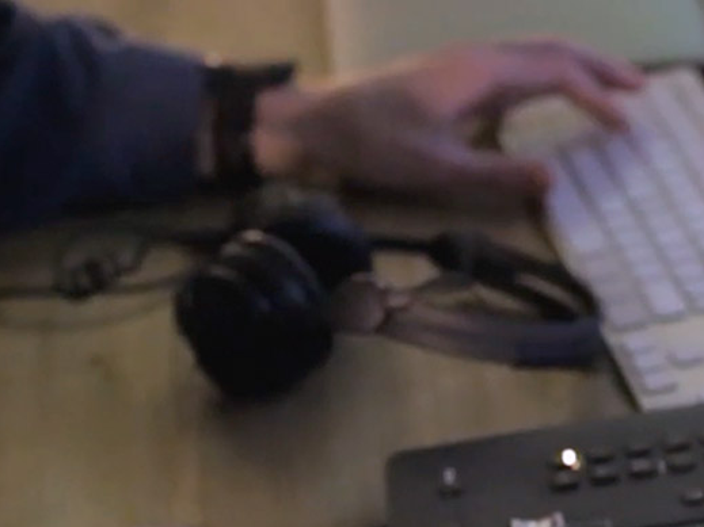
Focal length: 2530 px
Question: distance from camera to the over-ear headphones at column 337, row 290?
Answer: 120.7 cm

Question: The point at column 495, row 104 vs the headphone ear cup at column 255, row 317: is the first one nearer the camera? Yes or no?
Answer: no

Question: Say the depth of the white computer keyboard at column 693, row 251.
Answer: 124.2 cm

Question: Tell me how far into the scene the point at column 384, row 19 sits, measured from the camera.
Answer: 141.6 cm

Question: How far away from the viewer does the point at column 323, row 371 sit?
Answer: 119.1 cm

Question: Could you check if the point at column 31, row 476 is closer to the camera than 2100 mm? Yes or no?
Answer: yes

